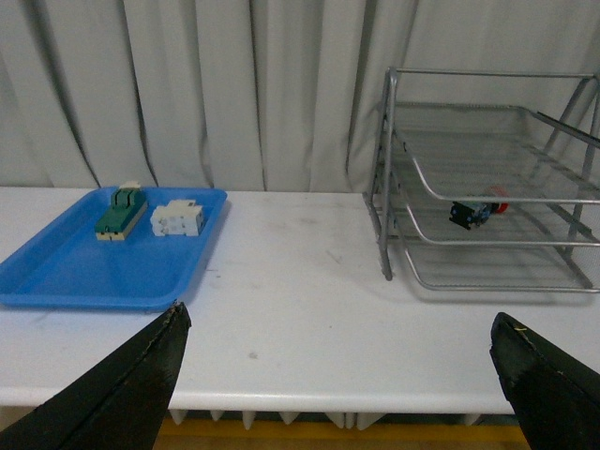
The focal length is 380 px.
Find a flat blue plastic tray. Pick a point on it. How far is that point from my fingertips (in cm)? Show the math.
Where the fingertips would meet: at (332, 309), depth: about 10.2 cm
Flat blue plastic tray: at (55, 272), depth: about 54.1 cm
Forward = object depth - fingertip depth = 54.1 - 10.2 = 43.9 cm
Right of the fingertips: about -36.5 cm
Down from the fingertips: about 4.0 cm
Straight-line distance = sqrt(forward^2 + right^2 + down^2) = sqrt(43.9^2 + (-36.5)^2 + 4.0^2) = 57.2 cm
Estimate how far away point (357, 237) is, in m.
0.64
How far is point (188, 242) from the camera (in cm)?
61.3
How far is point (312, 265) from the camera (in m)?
0.56
